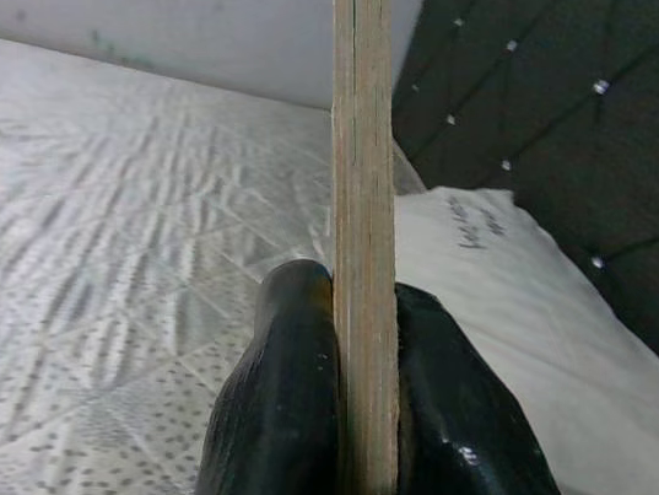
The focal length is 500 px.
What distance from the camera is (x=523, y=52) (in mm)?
901

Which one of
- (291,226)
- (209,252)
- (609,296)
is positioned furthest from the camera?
(291,226)

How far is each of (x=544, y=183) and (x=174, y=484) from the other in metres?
0.67

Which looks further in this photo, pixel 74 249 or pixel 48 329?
pixel 74 249

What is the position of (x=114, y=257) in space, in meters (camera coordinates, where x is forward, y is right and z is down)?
(0.686, -0.299, 0.014)

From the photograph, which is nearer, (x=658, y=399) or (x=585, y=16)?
(x=658, y=399)

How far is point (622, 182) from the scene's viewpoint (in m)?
0.65

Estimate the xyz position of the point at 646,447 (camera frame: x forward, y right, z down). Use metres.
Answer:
(0.410, 0.259, 0.164)

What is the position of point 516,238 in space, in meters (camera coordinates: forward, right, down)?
(0.654, 0.241, -0.011)

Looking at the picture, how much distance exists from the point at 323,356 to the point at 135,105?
1238mm

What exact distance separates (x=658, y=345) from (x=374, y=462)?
0.62 meters

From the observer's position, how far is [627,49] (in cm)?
68.5

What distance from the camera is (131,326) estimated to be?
0.59 metres

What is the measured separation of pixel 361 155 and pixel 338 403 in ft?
0.13

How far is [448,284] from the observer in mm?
574

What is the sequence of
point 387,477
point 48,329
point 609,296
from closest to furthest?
1. point 387,477
2. point 48,329
3. point 609,296

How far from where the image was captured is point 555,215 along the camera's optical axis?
75.9 cm

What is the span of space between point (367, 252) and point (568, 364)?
1.537 feet

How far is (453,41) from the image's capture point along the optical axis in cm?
116.2

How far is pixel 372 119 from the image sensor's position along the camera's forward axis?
8.2 cm

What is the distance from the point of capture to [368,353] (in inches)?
2.63

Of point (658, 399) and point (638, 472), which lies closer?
point (638, 472)

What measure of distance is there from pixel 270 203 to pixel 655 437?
2.266 ft
